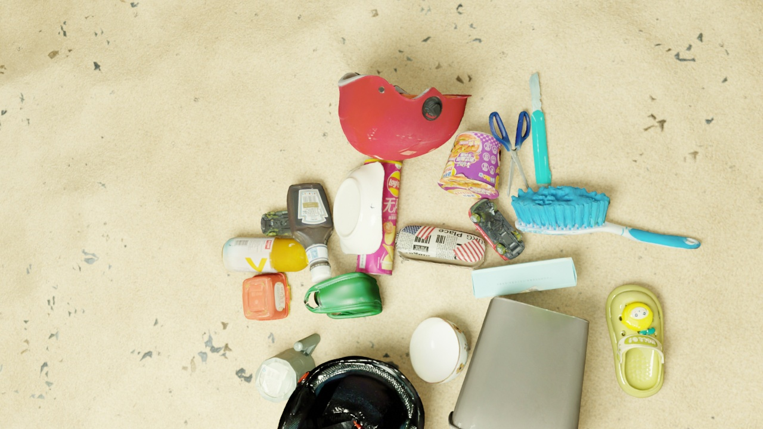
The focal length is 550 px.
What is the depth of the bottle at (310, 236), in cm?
101.4
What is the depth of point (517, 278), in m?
0.930
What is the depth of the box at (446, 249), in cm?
98.6
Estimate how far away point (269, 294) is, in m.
1.000
